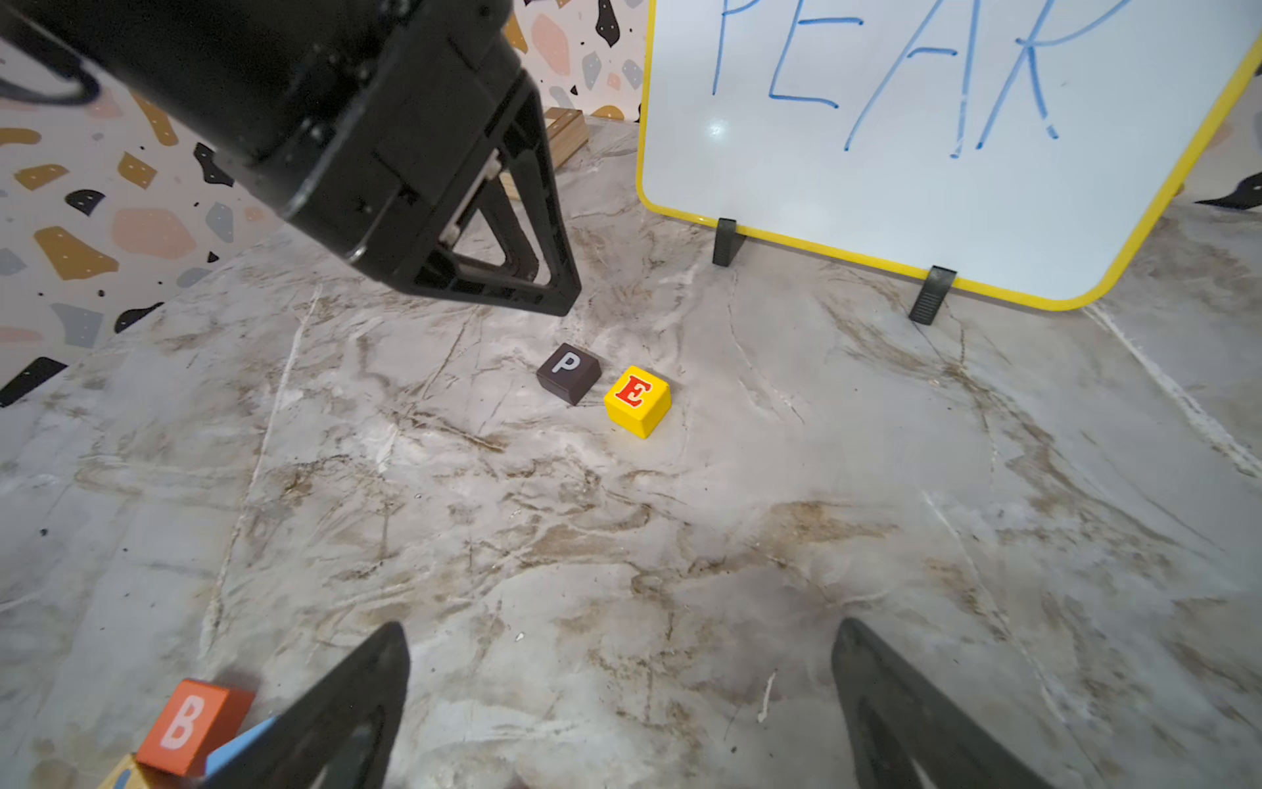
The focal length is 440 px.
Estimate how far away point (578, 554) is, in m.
0.227
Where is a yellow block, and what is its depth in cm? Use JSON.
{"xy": [637, 401], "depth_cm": 25.2}
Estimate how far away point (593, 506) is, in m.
0.241
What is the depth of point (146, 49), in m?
0.083
